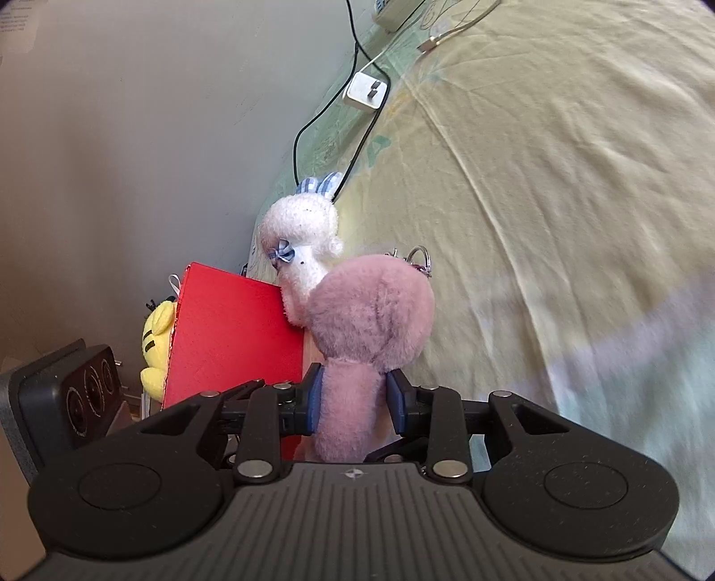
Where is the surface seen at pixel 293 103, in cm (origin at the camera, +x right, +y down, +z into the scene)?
(-11.9, -35.1, 55.2)

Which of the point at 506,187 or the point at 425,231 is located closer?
the point at 506,187

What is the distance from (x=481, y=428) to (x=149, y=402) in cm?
147.9

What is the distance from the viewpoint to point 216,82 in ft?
1.601

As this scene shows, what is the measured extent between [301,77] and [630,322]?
608 millimetres

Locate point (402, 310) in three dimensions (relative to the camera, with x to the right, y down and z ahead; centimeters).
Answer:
(1.7, 0.7, 12.1)

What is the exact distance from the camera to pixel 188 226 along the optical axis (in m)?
0.784

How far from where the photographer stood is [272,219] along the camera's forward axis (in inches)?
11.21

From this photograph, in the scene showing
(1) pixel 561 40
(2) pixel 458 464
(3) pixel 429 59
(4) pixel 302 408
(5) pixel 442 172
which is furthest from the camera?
(3) pixel 429 59

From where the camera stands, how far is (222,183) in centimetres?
68.6

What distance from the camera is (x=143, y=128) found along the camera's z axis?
1.739ft

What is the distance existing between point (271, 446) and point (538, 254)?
125 millimetres

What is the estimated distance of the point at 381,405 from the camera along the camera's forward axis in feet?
0.392

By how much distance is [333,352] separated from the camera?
0.128 metres

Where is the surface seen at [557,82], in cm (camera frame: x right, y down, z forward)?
(10.5, -10.9, 12.5)

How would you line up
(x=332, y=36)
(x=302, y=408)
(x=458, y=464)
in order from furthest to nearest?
(x=332, y=36) → (x=302, y=408) → (x=458, y=464)

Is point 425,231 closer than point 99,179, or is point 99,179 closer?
point 425,231

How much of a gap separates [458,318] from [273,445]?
120 mm

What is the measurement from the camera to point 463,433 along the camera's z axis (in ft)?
0.223

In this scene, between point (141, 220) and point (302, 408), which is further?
point (141, 220)

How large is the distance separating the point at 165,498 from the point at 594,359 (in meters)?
0.129

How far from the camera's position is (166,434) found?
68 mm

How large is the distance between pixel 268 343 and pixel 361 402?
20.3 centimetres
